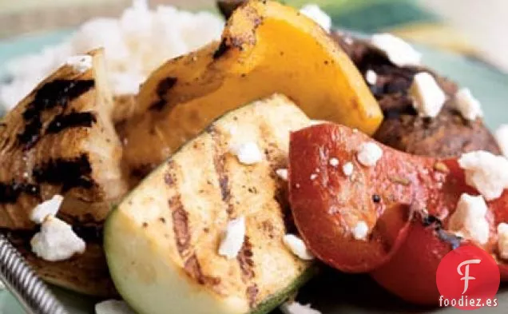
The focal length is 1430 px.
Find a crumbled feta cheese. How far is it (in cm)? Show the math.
Location: (56, 240)
Edges: (32, 237), (85, 246)
Size in pixels = √((85 − 32)² + (246 − 237)²) = 54 px
True size ≈ 1.5 cm
Distance from the camera = focal length × true size / size in pixels = 1430 × 1.5 / 54 = 39.7 cm
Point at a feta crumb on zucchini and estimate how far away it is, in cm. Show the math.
Location: (233, 238)
Edges: (226, 257), (240, 216)
Size in pixels = √((240 − 226)² + (257 − 216)²) = 43 px
True size ≈ 1.2 cm
Distance from the camera = focal length × true size / size in pixels = 1430 × 1.2 / 43 = 39.9 cm
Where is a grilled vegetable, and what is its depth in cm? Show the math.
Location: (383, 209)
Edges: (289, 168), (506, 267)
Size in pixels = √((506 − 289)² + (267 − 168)²) = 239 px
True size ≈ 6.7 cm
Distance from the camera = focal length × true size / size in pixels = 1430 × 6.7 / 239 = 40.1 cm
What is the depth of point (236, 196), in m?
0.40
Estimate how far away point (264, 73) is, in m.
0.43
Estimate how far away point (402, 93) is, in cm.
46.6
